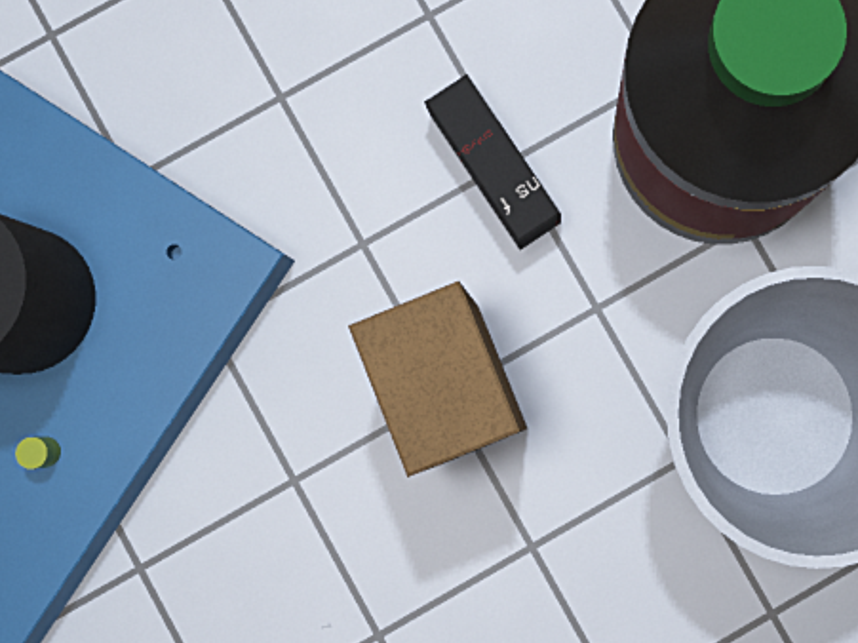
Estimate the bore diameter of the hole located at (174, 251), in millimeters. 5
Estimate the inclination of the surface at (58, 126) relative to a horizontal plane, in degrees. 0
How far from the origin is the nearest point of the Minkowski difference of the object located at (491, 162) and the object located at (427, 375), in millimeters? 21
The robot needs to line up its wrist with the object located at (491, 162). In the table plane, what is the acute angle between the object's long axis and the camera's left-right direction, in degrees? 57
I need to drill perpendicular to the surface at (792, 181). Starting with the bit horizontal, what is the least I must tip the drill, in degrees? 37
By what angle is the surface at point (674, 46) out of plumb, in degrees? 37
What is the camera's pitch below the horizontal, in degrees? 84
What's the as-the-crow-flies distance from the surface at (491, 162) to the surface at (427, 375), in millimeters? 95
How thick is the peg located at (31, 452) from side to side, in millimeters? 9
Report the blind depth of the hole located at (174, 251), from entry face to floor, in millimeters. 7
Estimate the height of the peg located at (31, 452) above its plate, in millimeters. 12
